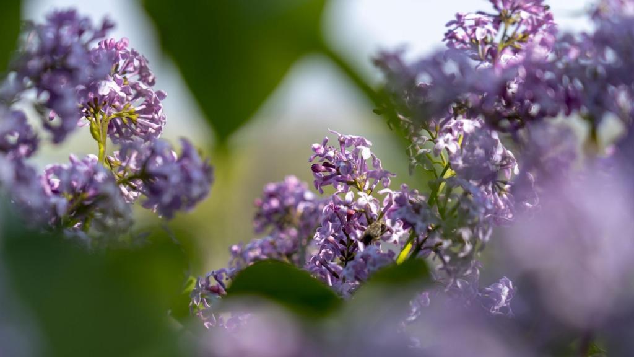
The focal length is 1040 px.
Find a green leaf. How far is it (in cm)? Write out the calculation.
Location: (285, 288)
Opposite edges: (236, 276), (340, 302)
Size in pixels = √((340 − 236)² + (302 − 276)²) = 107 px
Actual size ≈ 4.5 cm
Depth = focal length × actual size ÷ size in pixels = 1040 × 4.5 ÷ 107 = 43.7 cm
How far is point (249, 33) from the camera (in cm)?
25.3
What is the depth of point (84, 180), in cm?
50.7
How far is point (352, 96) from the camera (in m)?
0.255
